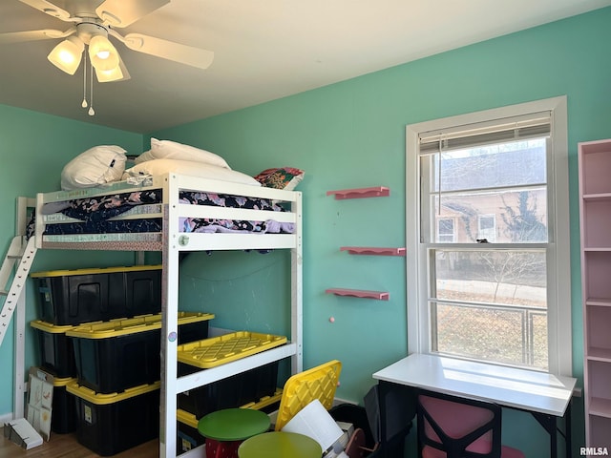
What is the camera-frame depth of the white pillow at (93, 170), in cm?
251.2
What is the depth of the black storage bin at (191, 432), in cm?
245.1
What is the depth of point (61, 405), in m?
2.90
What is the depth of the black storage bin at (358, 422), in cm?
257.6
